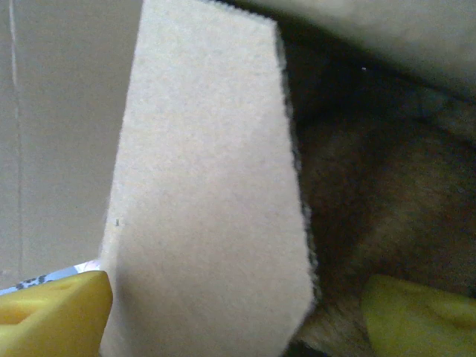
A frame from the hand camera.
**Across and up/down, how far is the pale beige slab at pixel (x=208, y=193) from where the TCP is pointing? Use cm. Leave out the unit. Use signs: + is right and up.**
(-0.6, 4.3)

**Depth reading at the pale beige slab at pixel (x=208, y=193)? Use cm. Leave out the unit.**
6.1

